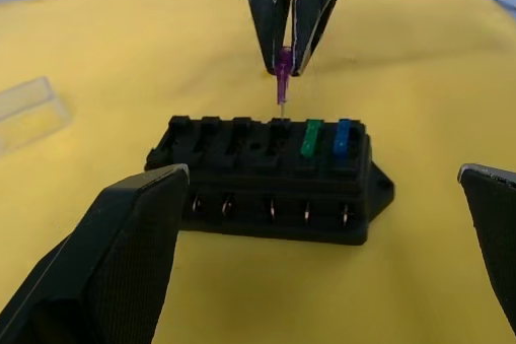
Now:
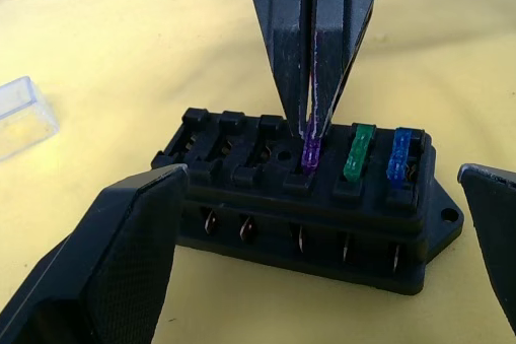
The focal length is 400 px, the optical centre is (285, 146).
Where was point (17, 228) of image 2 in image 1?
[38, 200]
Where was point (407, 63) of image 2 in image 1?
[370, 75]
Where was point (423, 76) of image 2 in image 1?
[382, 86]
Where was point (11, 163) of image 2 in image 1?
[29, 149]
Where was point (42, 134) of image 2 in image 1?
[56, 125]
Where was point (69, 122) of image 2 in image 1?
[80, 115]
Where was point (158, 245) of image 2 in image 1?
on the gripper
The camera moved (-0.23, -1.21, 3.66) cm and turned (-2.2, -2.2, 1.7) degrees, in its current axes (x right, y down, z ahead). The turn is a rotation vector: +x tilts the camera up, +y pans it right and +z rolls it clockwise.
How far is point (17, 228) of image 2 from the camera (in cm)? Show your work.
In image 1: (38, 200)
Lens distortion: small
With the camera's turn undone = (38, 200) rotated by (2.2, 2.2, -1.7) degrees = (61, 190)
Shift in x = 61 - 17 = 44 px
Pixels from centre = 61 - 285 = -224 px
Depth = (focal length * move right - pixels from centre * move ahead) / shift = (400 * (-0.23) - (-224) * 3.66) / 44 = (-92 - (-819.84)) / 44 = 727.84 / 44 = 16.5 cm
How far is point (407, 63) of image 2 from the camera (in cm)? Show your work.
In image 1: (370, 75)
Lens distortion: small
With the camera's turn undone = (370, 75) rotated by (2.2, 2.2, -1.7) degrees = (385, 56)
Shift in x = 385 - 407 = -22 px
Pixels from centre = 385 - 285 = 100 px
Depth = (focal length * move right - pixels from centre * move ahead) / shift = (400 * (-0.23) - 100 * 3.66) / (-22) = (-92 - 366) / (-22) = -458 / (-22) = 20.8 cm
